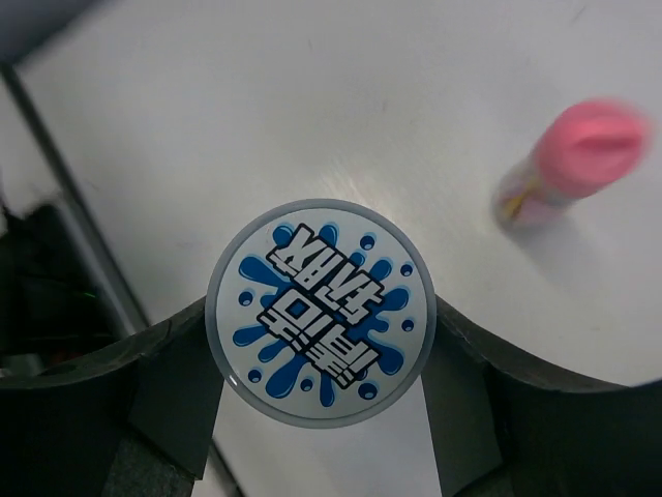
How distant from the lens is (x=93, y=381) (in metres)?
0.07

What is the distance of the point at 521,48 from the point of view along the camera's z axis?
1.143ft

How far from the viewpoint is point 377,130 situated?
354mm

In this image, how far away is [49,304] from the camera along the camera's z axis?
0.30 meters

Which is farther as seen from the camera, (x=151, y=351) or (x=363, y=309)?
(x=363, y=309)

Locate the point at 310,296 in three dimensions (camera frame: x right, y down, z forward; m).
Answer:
(-0.008, 0.014, 0.108)

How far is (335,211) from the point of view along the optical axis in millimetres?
109

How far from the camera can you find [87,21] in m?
0.43

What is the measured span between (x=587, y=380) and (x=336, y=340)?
5.9 centimetres

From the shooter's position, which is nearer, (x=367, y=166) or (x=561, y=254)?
(x=561, y=254)

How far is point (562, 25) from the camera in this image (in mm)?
347

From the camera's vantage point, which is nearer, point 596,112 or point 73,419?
point 73,419

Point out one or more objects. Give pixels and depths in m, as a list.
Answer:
- round blue-white tub [321,309]: 0.108 m
- pink bottle [569,166]: 0.199 m

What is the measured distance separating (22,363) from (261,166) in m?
0.23

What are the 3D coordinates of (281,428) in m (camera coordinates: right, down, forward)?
(-0.046, 0.144, 0.318)

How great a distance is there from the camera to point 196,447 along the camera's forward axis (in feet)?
0.35

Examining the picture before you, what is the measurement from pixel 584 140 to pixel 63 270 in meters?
0.41

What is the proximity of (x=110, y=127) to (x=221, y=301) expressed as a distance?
1.224 ft
